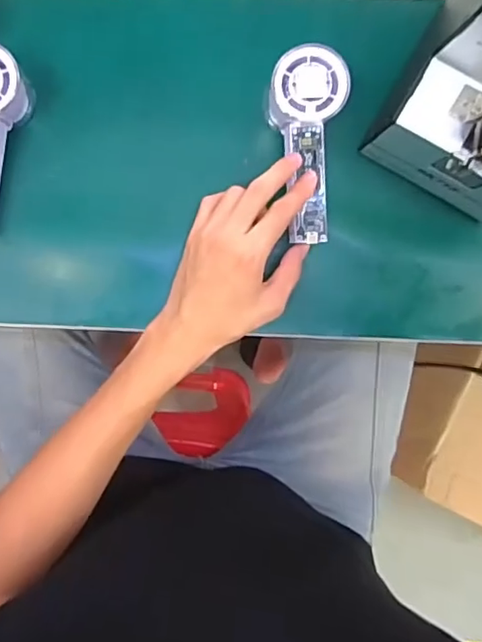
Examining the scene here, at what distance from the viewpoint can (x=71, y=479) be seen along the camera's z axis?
0.40 meters

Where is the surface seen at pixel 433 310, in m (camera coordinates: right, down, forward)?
(0.157, -0.012, 0.485)

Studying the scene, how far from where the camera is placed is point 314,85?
0.41 meters

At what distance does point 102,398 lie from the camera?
412mm

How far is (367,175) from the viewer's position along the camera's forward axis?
1.516 ft

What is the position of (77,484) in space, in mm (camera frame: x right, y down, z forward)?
(-124, 121, 401)

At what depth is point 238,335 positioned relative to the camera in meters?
0.42

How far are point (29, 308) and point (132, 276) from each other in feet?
0.32

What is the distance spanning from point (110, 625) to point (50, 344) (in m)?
0.39

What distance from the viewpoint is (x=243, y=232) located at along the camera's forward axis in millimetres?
392

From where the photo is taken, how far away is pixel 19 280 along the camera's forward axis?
1.459 ft

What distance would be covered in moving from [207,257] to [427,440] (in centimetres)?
64.9

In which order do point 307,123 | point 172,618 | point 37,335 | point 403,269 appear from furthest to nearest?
point 37,335 > point 403,269 > point 307,123 > point 172,618

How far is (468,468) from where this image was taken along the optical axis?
91.6 centimetres

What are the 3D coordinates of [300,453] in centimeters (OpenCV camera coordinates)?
(6.1, 14.3, 63.1)

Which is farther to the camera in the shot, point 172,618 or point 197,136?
point 197,136

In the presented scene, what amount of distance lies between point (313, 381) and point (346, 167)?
0.874 feet

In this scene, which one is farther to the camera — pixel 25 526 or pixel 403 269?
pixel 403 269

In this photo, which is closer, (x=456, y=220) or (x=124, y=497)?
(x=124, y=497)

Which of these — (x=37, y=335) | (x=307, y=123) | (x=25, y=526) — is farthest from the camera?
(x=37, y=335)

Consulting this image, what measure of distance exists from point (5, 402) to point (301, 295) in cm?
37.8

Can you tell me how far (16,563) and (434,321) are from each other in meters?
0.38

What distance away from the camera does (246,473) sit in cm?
53.3
